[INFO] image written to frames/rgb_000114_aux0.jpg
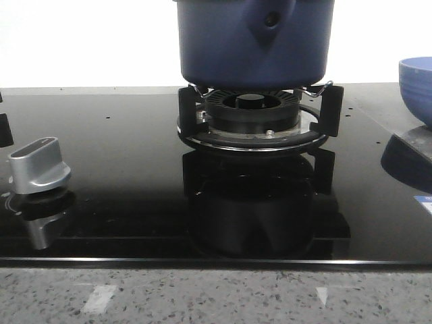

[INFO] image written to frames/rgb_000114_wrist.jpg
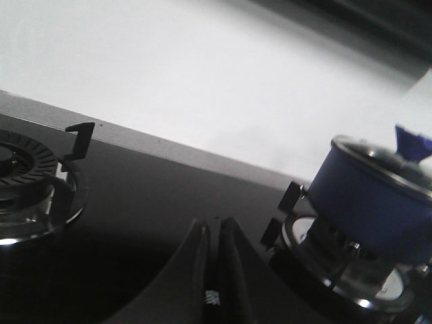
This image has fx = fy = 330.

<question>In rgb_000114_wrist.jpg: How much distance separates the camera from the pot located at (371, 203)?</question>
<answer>34.9 cm</answer>
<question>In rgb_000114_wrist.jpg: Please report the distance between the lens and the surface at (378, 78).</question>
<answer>64.2 cm</answer>
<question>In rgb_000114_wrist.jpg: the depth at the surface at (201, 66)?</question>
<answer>56.6 cm</answer>
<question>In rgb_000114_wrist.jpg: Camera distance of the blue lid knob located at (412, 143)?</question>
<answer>37.3 cm</answer>
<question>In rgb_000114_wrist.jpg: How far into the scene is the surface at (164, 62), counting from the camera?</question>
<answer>55.0 cm</answer>
